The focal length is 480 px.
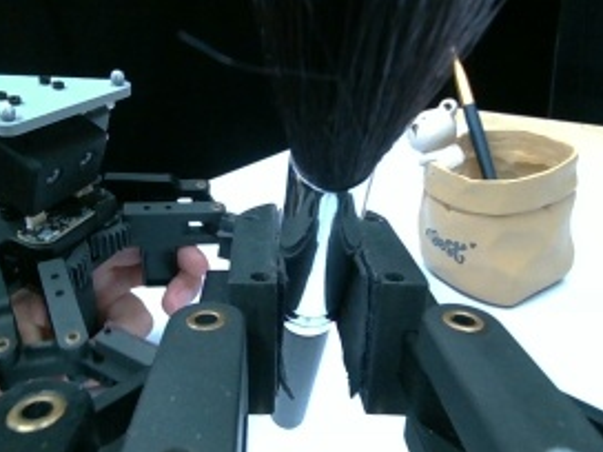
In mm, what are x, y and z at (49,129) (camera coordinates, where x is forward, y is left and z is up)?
(194, 105, 40)

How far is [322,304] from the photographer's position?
0.314ft

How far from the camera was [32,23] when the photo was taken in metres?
0.911

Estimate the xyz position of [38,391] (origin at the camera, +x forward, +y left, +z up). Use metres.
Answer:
(0.058, 0.033, -0.021)

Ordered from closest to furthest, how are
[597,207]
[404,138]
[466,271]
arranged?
1. [466,271]
2. [597,207]
3. [404,138]

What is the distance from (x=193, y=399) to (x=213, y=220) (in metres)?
0.175

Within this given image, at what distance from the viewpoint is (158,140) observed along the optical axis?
1096mm

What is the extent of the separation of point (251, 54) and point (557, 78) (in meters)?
0.842

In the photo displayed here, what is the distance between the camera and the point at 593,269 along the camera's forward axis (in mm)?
288

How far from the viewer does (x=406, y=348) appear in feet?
0.257

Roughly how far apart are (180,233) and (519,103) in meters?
1.409

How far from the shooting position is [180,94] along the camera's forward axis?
1.085 m

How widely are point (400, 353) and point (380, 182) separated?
0.380 m

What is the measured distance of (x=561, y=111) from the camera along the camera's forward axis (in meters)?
1.405

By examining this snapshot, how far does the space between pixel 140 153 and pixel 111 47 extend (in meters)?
0.234

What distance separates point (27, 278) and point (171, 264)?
0.220ft

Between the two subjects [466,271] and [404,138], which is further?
[404,138]

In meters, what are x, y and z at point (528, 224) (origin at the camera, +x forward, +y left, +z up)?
(0.247, -0.112, 0.000)

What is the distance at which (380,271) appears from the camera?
81 millimetres

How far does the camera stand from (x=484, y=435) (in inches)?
2.13

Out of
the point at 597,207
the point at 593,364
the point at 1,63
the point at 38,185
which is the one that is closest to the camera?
the point at 38,185

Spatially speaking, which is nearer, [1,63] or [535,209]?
[535,209]

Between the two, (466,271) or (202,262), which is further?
(466,271)
